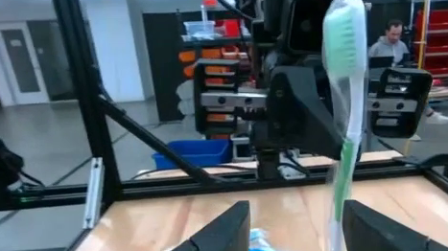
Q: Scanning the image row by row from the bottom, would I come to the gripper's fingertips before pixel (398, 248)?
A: no
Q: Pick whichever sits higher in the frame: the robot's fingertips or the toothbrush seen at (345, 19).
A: the toothbrush seen at (345, 19)
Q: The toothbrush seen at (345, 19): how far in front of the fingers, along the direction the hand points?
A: 1.7in
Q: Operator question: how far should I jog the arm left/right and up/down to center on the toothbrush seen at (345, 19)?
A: right 0.9in; up 2.6in
